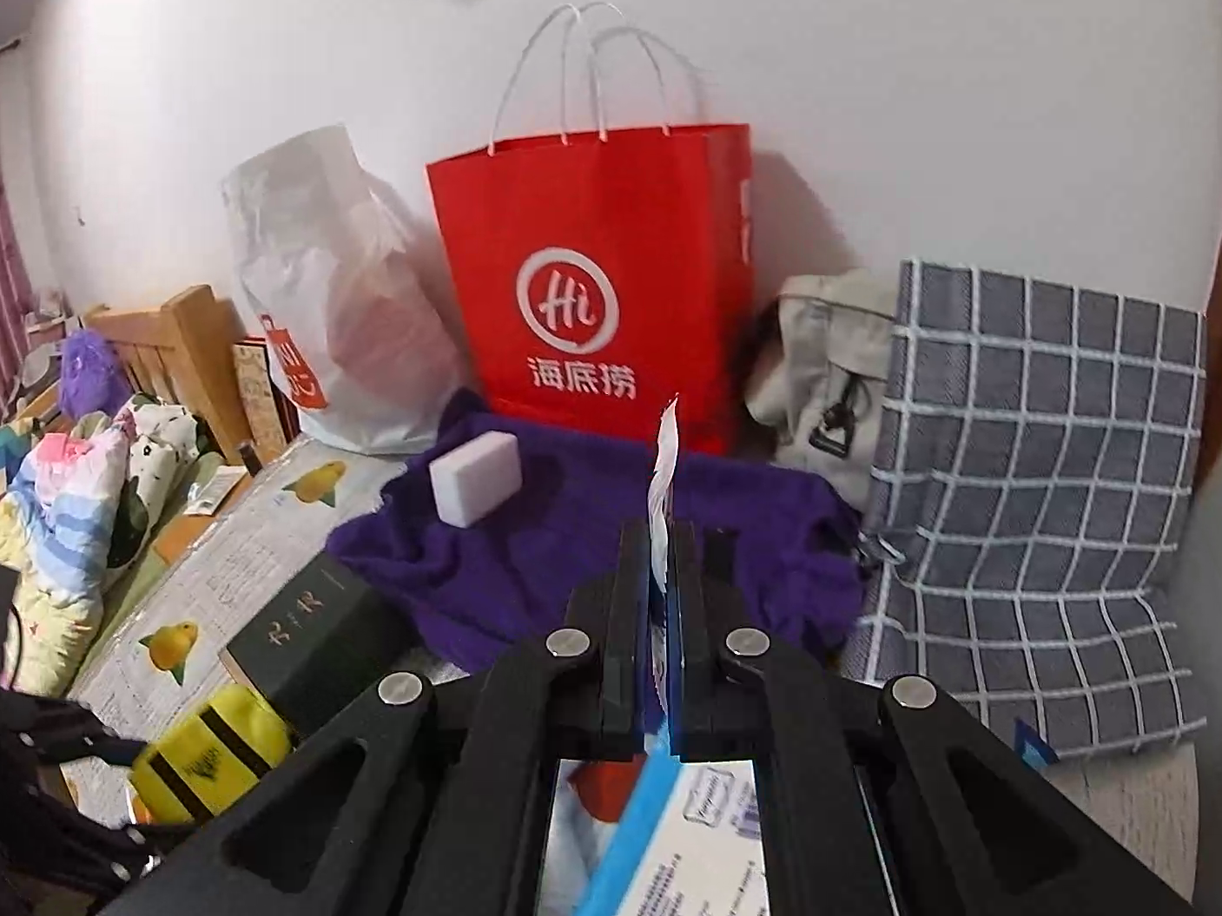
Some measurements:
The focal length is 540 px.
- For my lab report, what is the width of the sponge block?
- ~56 mm
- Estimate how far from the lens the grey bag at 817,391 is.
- ~384 mm
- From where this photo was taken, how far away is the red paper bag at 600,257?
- ~362 mm
